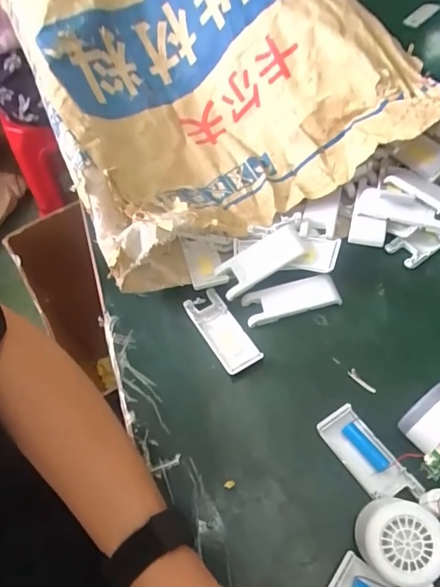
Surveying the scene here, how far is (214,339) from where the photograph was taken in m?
0.48

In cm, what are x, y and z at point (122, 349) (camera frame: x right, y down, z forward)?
(-10.6, 6.4, 49.1)

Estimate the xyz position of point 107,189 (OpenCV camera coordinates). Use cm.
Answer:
(-12.5, -11.2, 52.1)

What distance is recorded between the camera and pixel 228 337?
48.1cm

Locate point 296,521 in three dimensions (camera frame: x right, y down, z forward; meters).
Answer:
(0.066, 0.195, 0.363)

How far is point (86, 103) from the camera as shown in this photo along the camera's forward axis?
2.009 ft

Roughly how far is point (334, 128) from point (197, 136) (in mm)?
185

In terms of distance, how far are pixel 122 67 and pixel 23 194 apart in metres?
1.54

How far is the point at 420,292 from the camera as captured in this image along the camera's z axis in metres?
0.49

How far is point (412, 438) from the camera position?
374 mm

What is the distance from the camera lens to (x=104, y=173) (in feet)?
1.71

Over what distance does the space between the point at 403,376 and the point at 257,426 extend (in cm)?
15.3

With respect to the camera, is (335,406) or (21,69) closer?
(335,406)

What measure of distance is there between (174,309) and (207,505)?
0.725ft

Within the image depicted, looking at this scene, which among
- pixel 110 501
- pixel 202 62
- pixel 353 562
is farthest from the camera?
pixel 202 62

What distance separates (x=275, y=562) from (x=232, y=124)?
52.0cm

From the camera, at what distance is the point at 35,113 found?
1277 mm

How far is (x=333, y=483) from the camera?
0.37 m

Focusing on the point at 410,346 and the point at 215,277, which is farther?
the point at 215,277

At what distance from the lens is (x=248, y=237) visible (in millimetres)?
537

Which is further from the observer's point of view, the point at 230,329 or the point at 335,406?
the point at 230,329

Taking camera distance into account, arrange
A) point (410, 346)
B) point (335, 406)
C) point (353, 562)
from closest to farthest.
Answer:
point (353, 562) < point (335, 406) < point (410, 346)

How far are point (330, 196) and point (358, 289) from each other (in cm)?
12.5
